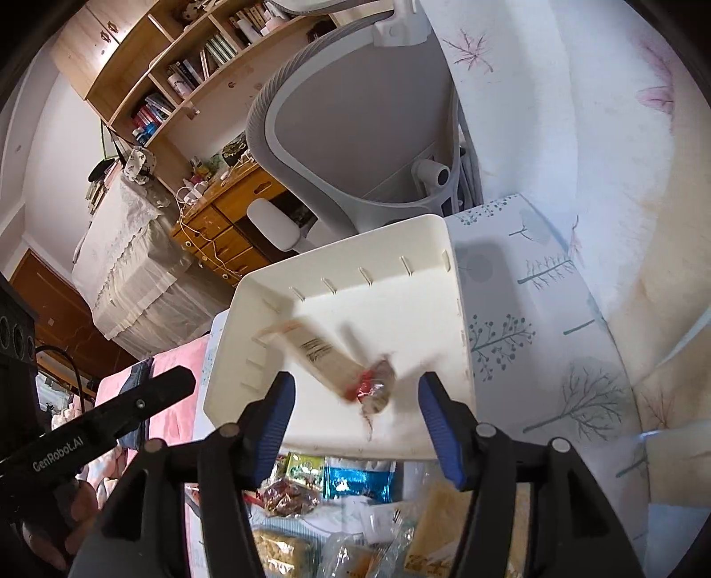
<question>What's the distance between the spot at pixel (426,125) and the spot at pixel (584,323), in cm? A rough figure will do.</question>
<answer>About 49 cm, straight-line.</answer>
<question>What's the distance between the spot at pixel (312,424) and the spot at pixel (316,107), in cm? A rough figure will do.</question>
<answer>About 41 cm, straight-line.</answer>
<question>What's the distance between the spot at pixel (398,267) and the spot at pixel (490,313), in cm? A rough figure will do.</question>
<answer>About 14 cm, straight-line.</answer>
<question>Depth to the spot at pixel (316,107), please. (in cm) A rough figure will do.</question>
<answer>About 29 cm from the camera.</answer>
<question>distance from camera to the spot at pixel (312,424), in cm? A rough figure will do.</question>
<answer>Somewhere near 31 cm.</answer>
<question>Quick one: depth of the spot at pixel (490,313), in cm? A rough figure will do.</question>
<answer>29 cm or so.</answer>
